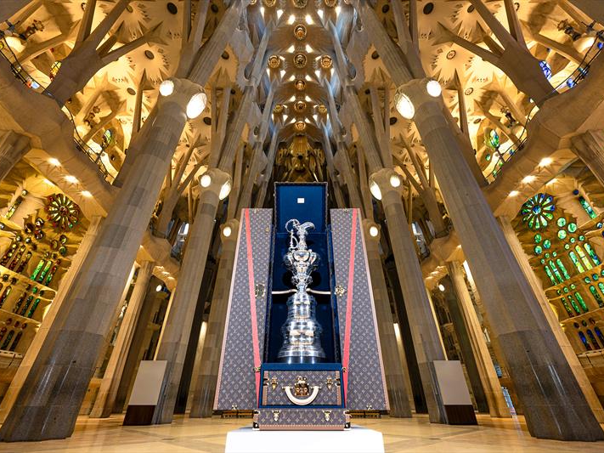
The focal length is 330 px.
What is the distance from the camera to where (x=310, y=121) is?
28693 mm

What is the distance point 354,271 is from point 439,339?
8928 millimetres

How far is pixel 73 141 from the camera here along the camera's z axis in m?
11.3

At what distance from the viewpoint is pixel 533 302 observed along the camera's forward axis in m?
6.53

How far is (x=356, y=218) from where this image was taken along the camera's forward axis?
16.5ft

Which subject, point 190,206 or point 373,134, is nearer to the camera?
point 373,134

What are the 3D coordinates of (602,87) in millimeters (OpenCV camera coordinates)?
(8540, -3958, 9402)

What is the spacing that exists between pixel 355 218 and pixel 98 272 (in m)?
5.45

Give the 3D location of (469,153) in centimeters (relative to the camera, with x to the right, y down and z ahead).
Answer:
(744, -325, 1469)

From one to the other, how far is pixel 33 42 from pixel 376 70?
16.2m

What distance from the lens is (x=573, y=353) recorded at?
12.2 meters

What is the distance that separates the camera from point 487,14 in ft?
42.1

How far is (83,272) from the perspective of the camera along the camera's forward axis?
680cm

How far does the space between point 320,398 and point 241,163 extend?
18.5 meters

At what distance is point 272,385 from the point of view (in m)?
3.58

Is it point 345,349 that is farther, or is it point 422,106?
point 422,106

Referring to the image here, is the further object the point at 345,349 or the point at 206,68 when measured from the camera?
the point at 206,68

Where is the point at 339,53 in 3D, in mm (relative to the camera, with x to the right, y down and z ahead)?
(2143, -9962, 18921)

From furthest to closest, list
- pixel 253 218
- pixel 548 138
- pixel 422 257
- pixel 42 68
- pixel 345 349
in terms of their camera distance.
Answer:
1. pixel 422 257
2. pixel 42 68
3. pixel 548 138
4. pixel 253 218
5. pixel 345 349

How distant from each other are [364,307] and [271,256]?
1.48m

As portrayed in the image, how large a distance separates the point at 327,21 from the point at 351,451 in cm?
2225

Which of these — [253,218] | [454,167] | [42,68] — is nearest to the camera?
[253,218]

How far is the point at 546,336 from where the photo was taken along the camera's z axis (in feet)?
20.2
